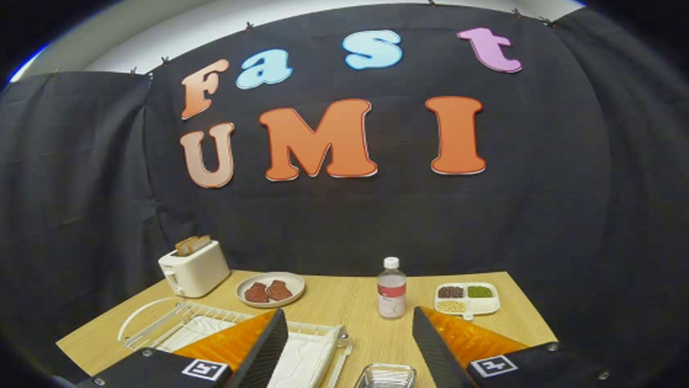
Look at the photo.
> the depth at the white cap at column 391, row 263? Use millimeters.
The distance from the camera to the white cap at column 391, row 263 is 498 mm.
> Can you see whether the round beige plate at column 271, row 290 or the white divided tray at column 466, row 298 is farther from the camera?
Depth comparison of the round beige plate at column 271, row 290 and the white divided tray at column 466, row 298: the farther is the round beige plate.
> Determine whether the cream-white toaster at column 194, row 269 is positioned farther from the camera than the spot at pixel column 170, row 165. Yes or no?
No.
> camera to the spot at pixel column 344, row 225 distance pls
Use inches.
The spot at pixel column 344, row 225 appears at a camera distance of 30.5 in.
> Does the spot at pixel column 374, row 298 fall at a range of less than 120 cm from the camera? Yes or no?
Yes.
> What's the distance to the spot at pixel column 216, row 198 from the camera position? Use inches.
Looking through the camera, the spot at pixel column 216, row 198 is about 34.7 in away.
